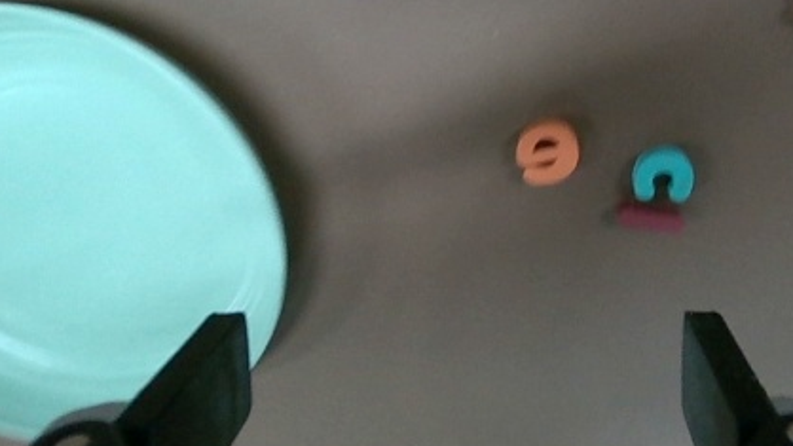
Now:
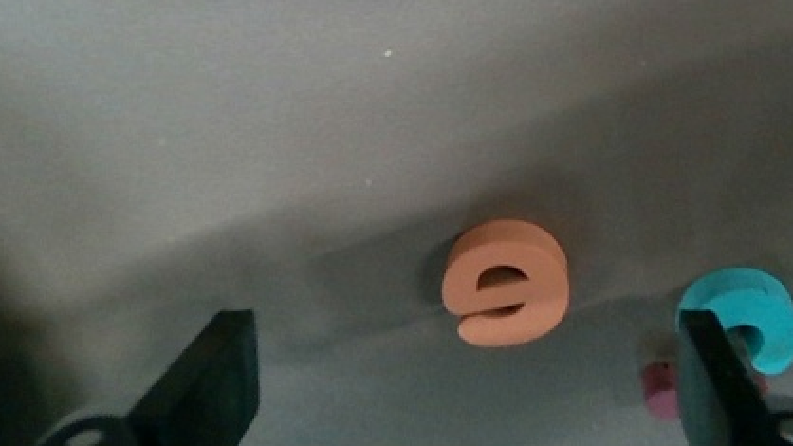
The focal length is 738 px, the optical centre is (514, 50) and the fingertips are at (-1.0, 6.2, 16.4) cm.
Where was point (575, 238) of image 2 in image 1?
[582, 128]
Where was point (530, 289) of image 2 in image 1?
[559, 153]
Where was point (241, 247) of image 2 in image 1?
[412, 128]
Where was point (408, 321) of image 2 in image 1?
[496, 172]
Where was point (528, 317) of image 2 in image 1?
[557, 169]
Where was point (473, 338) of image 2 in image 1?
[529, 180]
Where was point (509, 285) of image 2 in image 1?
[548, 151]
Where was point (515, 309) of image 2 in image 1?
[551, 164]
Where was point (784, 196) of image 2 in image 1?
[684, 106]
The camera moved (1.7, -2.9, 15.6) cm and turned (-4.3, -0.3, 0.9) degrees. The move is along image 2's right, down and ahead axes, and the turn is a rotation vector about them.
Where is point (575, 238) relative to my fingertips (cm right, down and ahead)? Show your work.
In image 1: (582, 128)
Lens distortion: small
Corrected for the turn = (582, 128) rotated by (4.3, 0.3, -0.9) degrees = (586, 71)
Parallax in y = 71 - 238 = -167 px
Pixels from centre = 71 - 50 = 21 px
Depth = (focal length · move down - pixels from centre · move ahead) / parallax = (738 · (-2.9) - 21 · 15.6) / (-167) = (-2140.2 - 327.6) / (-167) = -2467.8 / (-167) = 14.8 cm
Right of the camera = (x - centre x) · depth / focal length = (575 - 514) · 14.8 / 738 = 1.2 cm
Down from the camera = (y - centre y) · depth / focal length = (238 - 50) · 14.8 / 738 = 3.8 cm
From the fingertips = (right, down, depth) - fingertips = (1.2, 3.8, 14.8) - (-1.0, 6.2, 16.4) = (2.2, -2.4, -1.6) cm
Is that point where the fingertips would close? no
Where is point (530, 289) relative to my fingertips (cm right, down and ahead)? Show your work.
In image 1: (559, 153)
Lens distortion: small
Corrected for the turn = (559, 153) rotated by (4.3, 0.3, -0.9) degrees = (564, 96)
Parallax in y = 96 - 289 = -193 px
Pixels from centre = 96 - 50 = 46 px
Depth = (focal length · move down - pixels from centre · move ahead) / parallax = (738 · (-2.9) - 46 · 15.6) / (-193) = (-2140.2 - 717.6) / (-193) = -2857.8 / (-193) = 14.8 cm
Right of the camera = (x - centre x) · depth / focal length = (530 - 514) · 14.8 / 738 = 0.3 cm
Down from the camera = (y - centre y) · depth / focal length = (289 - 50) · 14.8 / 738 = 4.8 cm
From the fingertips = (right, down, depth) - fingertips = (0.3, 4.8, 14.8) - (-1.0, 6.2, 16.4) = (1.3, -1.4, -1.6) cm
Is that point where the fingertips would close? maybe
